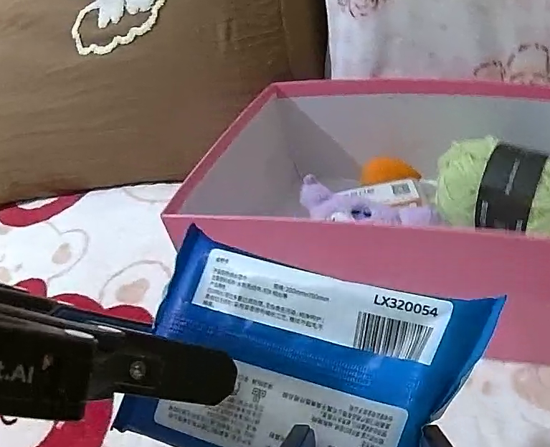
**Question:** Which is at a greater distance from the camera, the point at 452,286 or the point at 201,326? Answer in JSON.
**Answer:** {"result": "point at 452,286"}

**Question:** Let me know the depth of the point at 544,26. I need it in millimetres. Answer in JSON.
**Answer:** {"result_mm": 384}

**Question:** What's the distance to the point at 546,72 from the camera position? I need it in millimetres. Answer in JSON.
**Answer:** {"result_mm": 399}

